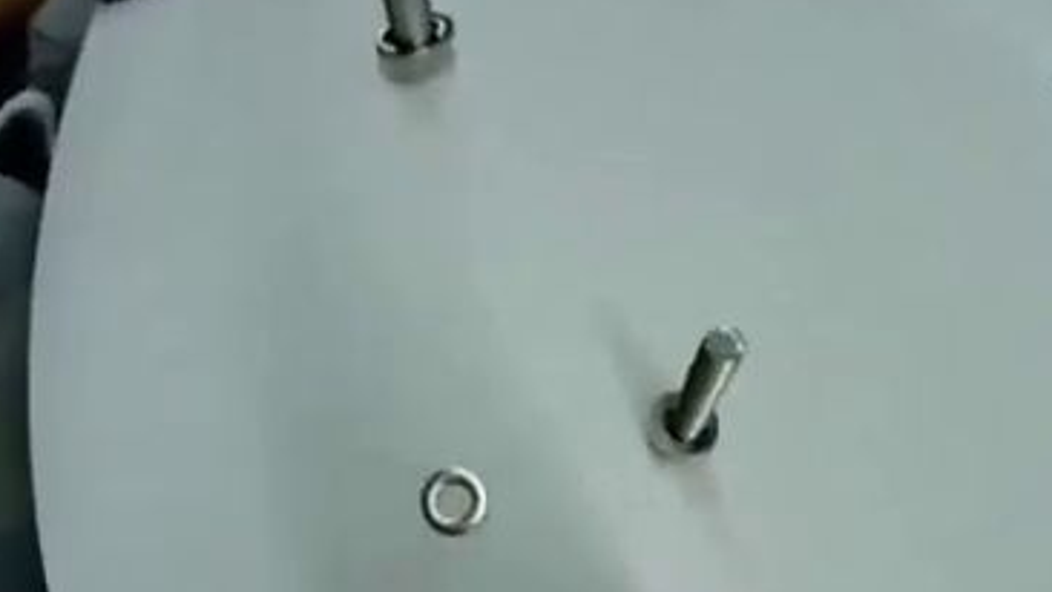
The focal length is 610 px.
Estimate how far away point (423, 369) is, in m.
0.183
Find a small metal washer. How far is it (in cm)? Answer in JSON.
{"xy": [446, 478], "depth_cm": 16.9}
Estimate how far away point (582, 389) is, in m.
0.180
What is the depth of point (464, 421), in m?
0.176
